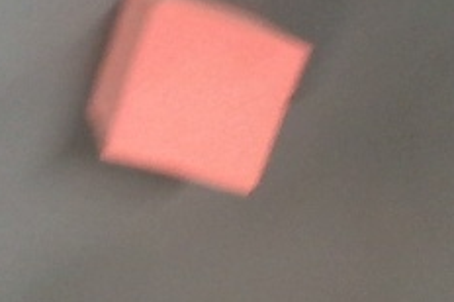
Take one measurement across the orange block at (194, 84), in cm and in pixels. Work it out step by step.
True span ≈ 6.2 cm
Opposite edges: (163, 171), (224, 5)
Span in the image = √((224 − 163)² + (171 − 5)²) = 177 px
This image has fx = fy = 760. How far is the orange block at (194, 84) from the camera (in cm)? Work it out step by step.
Depth = focal length × true span ÷ span in the image = 760 × 6.2 ÷ 177 = 26.6 cm
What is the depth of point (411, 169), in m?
0.378
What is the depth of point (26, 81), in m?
0.312
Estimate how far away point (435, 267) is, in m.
0.401
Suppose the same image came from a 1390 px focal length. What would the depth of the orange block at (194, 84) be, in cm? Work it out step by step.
Depth = focal length × true span ÷ span in the image = 1390 × 6.2 ÷ 177 = 48.7 cm
